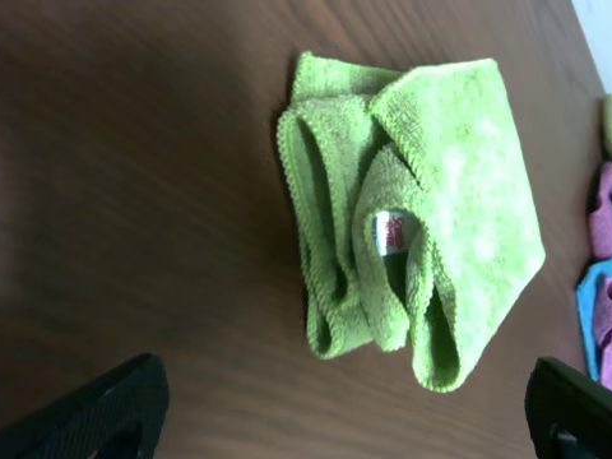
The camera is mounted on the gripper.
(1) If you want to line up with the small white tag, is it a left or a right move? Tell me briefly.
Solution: It's right for the small white tag.
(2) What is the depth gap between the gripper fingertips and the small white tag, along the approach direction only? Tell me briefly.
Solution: Approx. 0.065 m.
